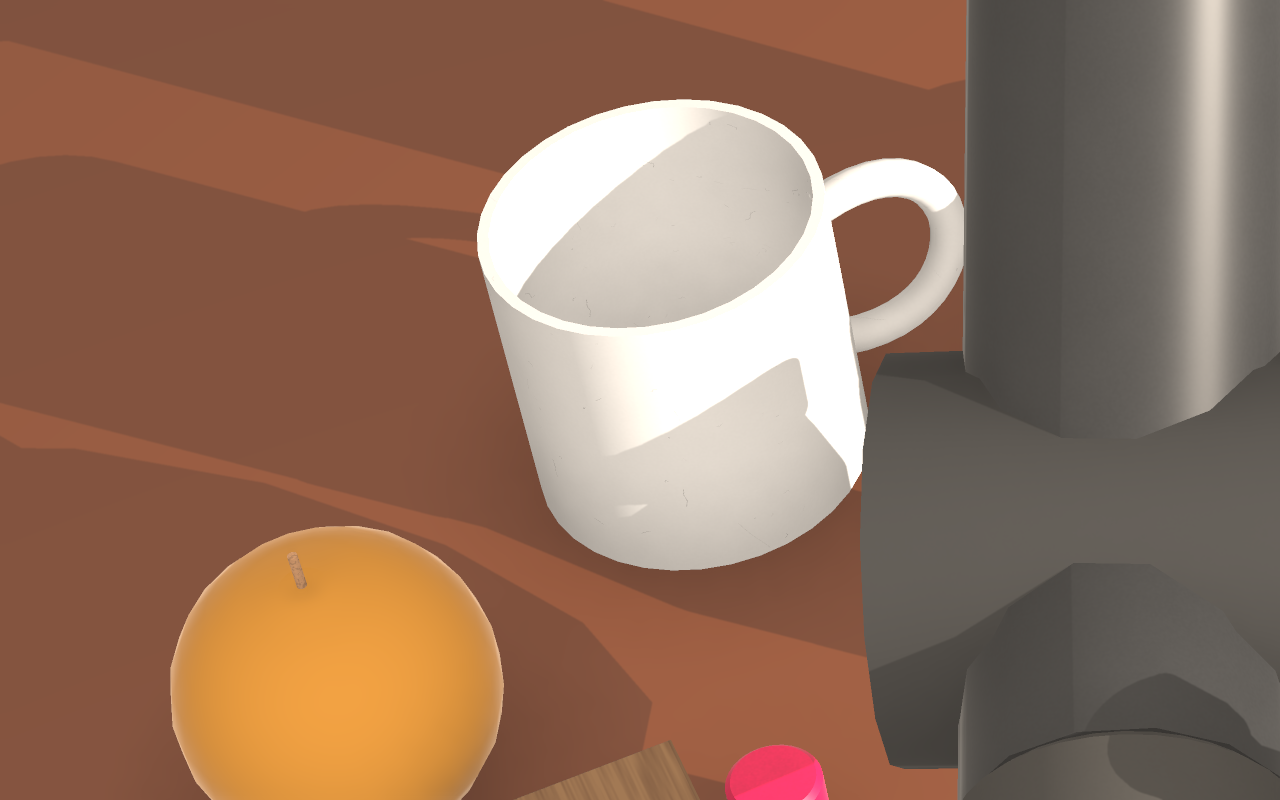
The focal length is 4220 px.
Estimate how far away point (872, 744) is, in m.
1.034
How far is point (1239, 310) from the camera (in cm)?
86.2
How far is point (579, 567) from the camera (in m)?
1.095
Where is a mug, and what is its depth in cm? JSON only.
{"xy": [722, 384], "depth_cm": 104.5}
